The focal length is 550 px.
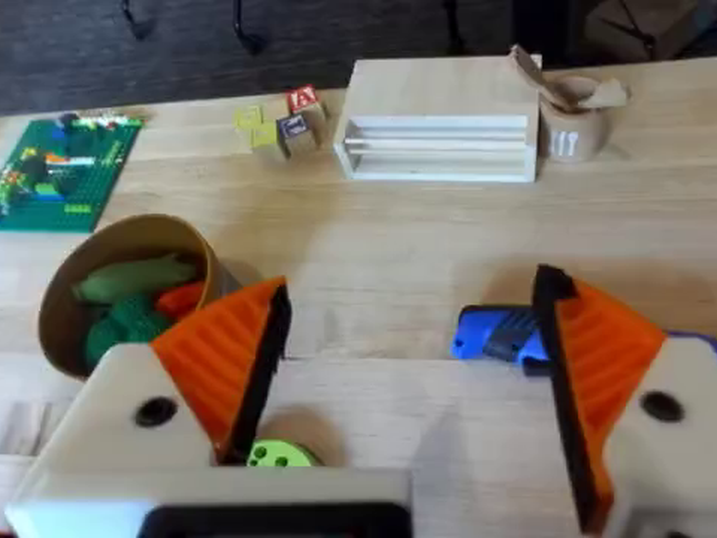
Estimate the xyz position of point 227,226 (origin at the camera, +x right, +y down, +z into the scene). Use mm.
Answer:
(-131, -43, 562)

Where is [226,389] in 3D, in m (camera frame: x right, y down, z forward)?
(-0.030, 0.027, 0.128)

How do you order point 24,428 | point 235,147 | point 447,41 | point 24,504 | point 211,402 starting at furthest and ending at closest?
point 447,41
point 235,147
point 24,428
point 211,402
point 24,504

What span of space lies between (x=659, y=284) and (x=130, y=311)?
41.2cm

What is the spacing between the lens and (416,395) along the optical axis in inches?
17.20

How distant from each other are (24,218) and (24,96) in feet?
5.208

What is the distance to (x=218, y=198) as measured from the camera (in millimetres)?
584

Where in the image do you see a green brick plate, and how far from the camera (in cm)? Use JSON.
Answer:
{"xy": [56, 171], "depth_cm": 62.6}

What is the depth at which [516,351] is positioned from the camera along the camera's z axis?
0.404 meters

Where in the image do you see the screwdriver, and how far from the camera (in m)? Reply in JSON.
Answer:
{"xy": [508, 336], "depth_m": 0.406}

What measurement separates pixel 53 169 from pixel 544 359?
21.88 inches

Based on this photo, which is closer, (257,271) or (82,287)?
(82,287)

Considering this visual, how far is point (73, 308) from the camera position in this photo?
1.485ft

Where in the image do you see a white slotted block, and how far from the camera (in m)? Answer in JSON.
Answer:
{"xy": [435, 123], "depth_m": 0.503}

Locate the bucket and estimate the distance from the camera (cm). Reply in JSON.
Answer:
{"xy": [126, 292], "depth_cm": 45.5}

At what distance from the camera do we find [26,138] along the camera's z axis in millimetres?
643

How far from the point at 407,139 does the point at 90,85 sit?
169.5 centimetres

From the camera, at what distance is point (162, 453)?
0.106 meters

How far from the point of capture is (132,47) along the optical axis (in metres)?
1.902

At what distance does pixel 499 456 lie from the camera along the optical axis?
40.1cm

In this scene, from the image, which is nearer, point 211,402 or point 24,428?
point 211,402
